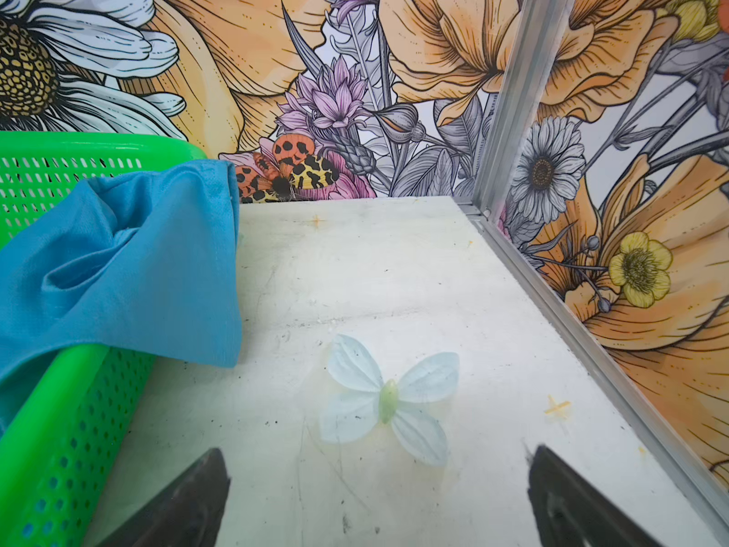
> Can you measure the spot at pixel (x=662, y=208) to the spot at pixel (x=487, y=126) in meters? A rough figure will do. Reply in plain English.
About 0.25 m, straight-line.
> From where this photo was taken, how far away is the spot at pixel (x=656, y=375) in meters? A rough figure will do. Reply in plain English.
It's about 0.26 m away.
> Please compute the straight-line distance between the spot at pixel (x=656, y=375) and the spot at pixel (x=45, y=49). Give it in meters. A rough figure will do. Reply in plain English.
0.65 m
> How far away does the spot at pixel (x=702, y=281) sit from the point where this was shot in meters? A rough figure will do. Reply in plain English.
Maybe 0.23 m.
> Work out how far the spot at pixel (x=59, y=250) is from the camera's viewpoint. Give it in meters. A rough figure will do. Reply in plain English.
The depth is 0.19 m.
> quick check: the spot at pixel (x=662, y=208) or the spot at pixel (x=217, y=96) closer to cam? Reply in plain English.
The spot at pixel (x=662, y=208) is nearer the lens.
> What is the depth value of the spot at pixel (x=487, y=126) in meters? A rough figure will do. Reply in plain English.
About 0.44 m.
